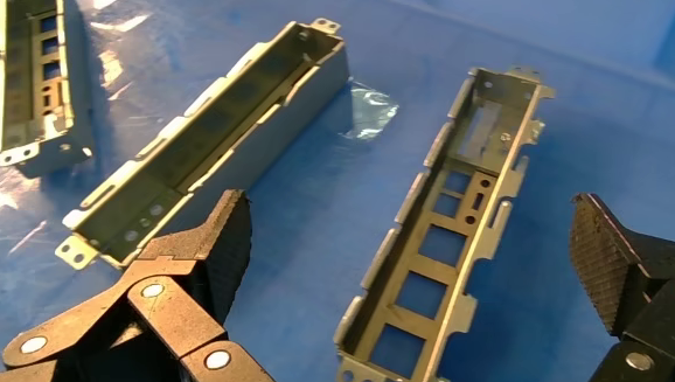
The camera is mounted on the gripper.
> Depth to point 251,286, please.
Options: 417 mm | 203 mm
203 mm
> How distant is point 376,313 from point 509,144?
Options: 131 mm | 191 mm | 62 mm | 90 mm
90 mm
> How far back from the lens is point 162,259?
Options: 117 mm | 61 mm | 32 mm
117 mm
> how far away is point 509,144 from the camera in this shot
Options: 140 mm | 314 mm | 471 mm | 209 mm
209 mm
> In this image, which is closer: point 395,13 or point 445,277?
Options: point 395,13 | point 445,277
point 445,277
> Depth estimate for point 207,26, please.
Options: 71 mm | 297 mm | 145 mm
297 mm
